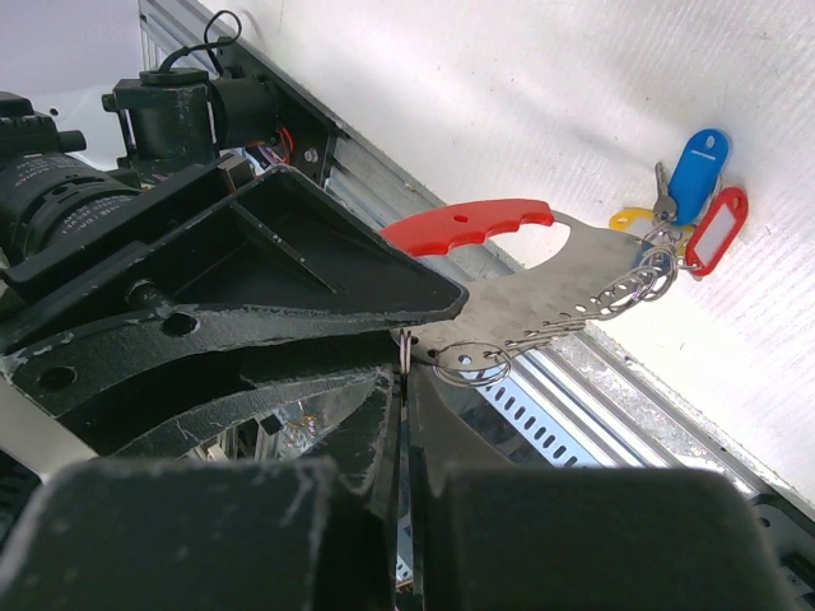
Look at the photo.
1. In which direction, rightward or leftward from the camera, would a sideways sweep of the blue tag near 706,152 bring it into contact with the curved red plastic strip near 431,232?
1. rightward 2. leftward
2
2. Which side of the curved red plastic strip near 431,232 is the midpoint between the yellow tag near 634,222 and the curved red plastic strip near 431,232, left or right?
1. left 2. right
2
